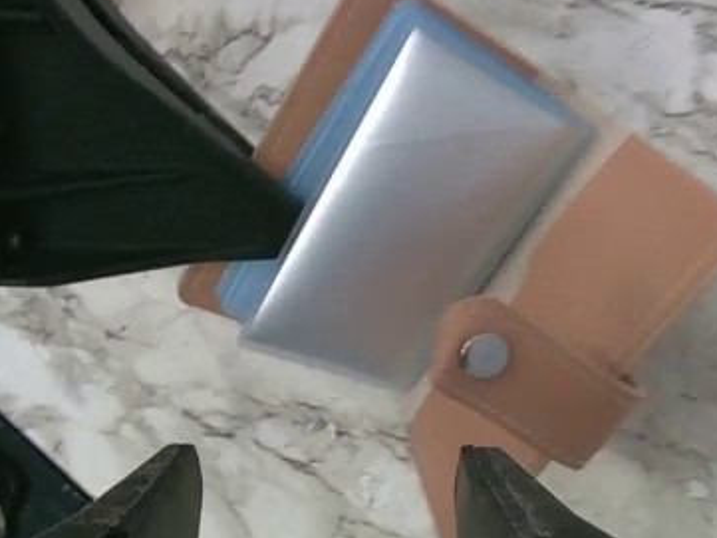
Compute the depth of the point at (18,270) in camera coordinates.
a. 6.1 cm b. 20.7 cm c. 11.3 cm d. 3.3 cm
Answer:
b.
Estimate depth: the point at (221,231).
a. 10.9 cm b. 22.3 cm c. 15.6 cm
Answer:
b.
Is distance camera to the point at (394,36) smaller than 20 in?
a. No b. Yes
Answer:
b.
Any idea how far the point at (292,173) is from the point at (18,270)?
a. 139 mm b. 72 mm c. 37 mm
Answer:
b.
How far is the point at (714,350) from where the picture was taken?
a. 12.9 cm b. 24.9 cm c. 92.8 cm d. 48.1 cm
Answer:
b.
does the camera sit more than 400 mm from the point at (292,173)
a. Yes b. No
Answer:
b.
